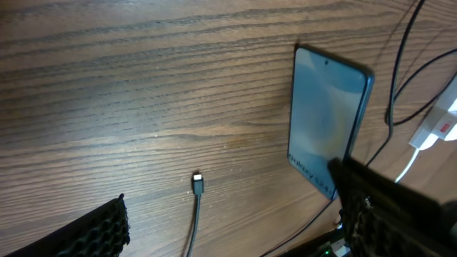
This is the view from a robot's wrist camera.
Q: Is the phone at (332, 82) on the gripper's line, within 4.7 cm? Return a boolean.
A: false
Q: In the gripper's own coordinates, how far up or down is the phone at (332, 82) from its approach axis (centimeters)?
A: up by 2 cm
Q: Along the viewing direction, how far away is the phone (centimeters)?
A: 19 cm
